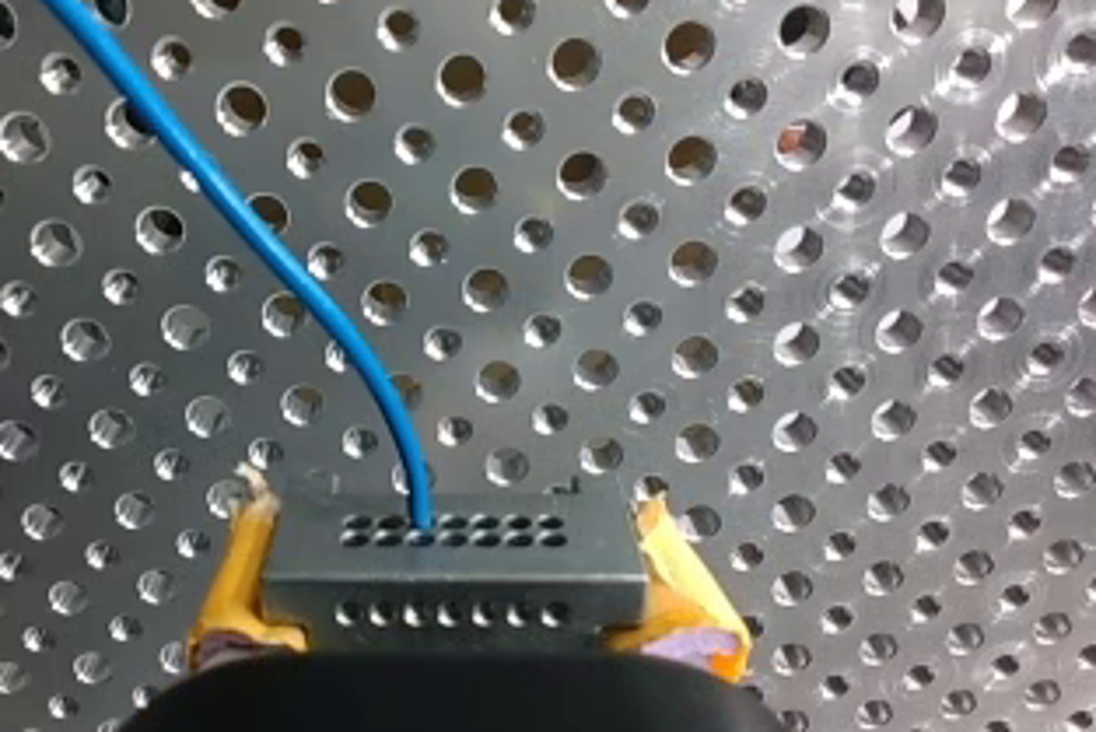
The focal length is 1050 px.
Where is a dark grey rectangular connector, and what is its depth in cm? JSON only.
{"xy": [516, 579], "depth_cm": 11.1}
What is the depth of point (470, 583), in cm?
11.1
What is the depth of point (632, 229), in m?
0.204
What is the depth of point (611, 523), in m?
0.118
